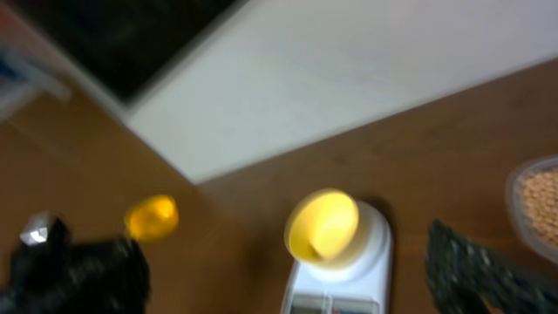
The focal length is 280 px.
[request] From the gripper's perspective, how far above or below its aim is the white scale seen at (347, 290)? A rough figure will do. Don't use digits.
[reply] Down by two hundred fifty-six millimetres.
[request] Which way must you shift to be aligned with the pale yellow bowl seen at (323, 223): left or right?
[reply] Right.
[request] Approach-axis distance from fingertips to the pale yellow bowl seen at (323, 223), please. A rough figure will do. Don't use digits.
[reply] Three hundred two millimetres.
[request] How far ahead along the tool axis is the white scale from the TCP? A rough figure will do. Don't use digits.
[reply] Two hundred one millimetres.
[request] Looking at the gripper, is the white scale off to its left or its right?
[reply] Right.
